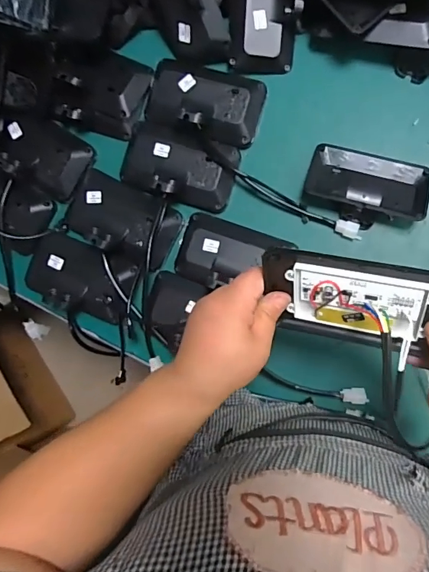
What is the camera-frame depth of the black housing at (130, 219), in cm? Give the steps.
Edges: (73, 196), (174, 243)
Actual size across the view ≈ 15.1 cm
Size in pixels = sqrt((174 - 73)^2 + (243 - 196)^2) = 111 px
Focal length ≈ 420 px
Distance = focal length * actual size / size in pixels = 420 * 15.1 / 111 = 57.1 cm
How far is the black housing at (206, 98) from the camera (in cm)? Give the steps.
Edges: (151, 87), (260, 117)
Actual size across the view ≈ 15.2 cm
Size in pixels = sqrt((260 - 151)^2 + (117 - 87)^2) = 113 px
Distance = focal length * actual size / size in pixels = 420 * 15.2 / 113 = 56.5 cm
